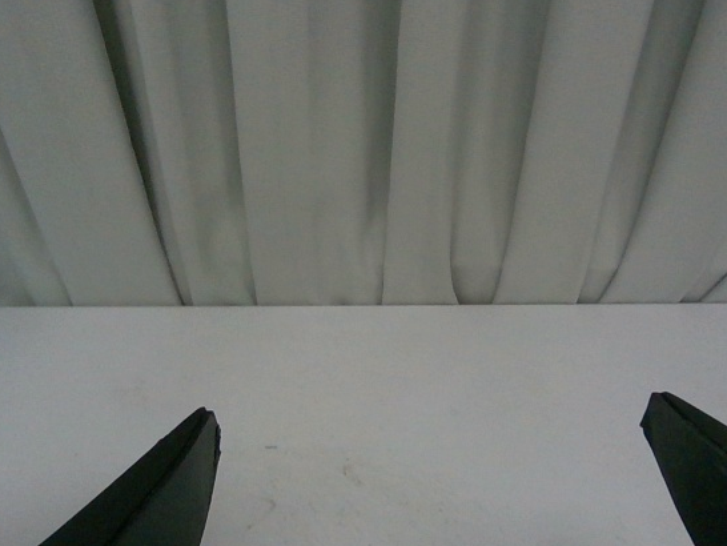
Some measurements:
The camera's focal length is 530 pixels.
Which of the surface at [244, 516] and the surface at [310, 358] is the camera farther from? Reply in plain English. Of the surface at [244, 516] and the surface at [310, 358], the one sitting further away is the surface at [310, 358].
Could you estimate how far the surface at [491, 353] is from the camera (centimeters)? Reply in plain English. Seen from the camera, the surface at [491, 353] lies at a depth of 53.1 centimeters.
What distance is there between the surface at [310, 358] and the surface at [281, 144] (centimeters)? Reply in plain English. The surface at [281, 144] lies at a distance from the surface at [310, 358] of about 20.9 centimeters.
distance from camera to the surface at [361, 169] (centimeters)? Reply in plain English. The surface at [361, 169] lies at roughly 51.2 centimeters from the camera.
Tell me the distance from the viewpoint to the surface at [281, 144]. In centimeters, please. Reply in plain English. The surface at [281, 144] is at a depth of 48.8 centimeters.
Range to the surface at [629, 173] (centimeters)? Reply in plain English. The scene depth at the surface at [629, 173] is 51.3 centimeters.
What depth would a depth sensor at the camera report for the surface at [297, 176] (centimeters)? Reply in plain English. From the look of it, the surface at [297, 176] is 50.8 centimeters from the camera.
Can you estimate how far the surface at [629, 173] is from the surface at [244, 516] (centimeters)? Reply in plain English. The actual distance between the surface at [244, 516] and the surface at [629, 173] is close to 45.8 centimeters.
